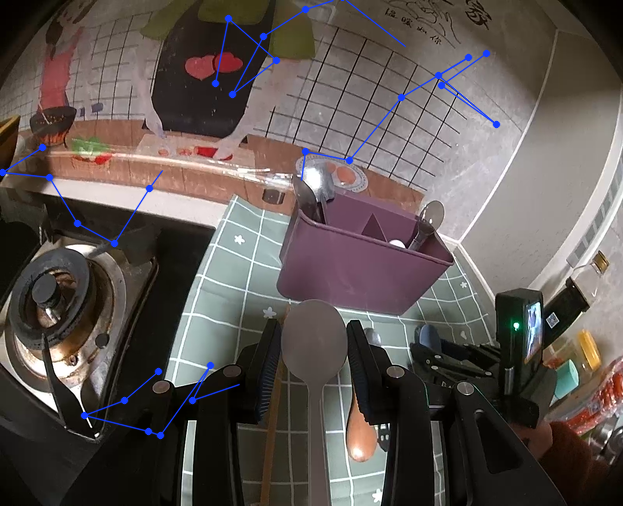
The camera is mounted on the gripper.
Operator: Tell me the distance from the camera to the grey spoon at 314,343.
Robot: 114mm.
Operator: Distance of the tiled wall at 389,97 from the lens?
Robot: 270mm.
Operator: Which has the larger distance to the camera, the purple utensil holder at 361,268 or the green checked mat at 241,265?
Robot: The green checked mat.
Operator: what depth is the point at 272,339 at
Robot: 102mm.
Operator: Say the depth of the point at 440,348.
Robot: 261mm.
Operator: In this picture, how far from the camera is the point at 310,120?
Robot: 296mm.
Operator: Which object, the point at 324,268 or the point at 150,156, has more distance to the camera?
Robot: The point at 150,156.
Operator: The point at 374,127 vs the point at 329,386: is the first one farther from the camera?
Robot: Yep.
